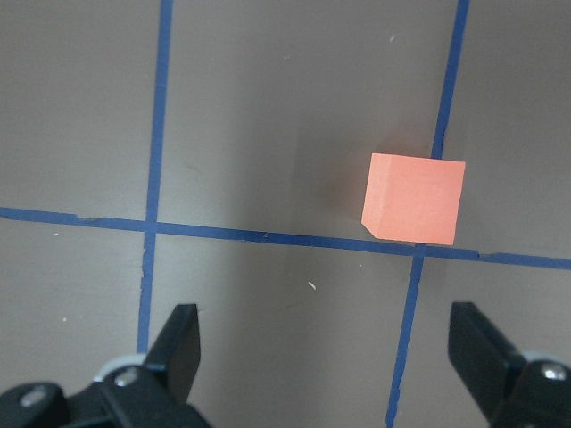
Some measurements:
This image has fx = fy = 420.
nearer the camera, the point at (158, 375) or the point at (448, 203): point at (158, 375)
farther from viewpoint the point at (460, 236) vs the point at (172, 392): point at (460, 236)
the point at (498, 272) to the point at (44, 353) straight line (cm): 42.3
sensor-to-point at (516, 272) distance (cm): 38.3
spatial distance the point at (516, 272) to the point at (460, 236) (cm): 6.4
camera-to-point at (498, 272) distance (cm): 38.3
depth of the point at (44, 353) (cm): 38.1
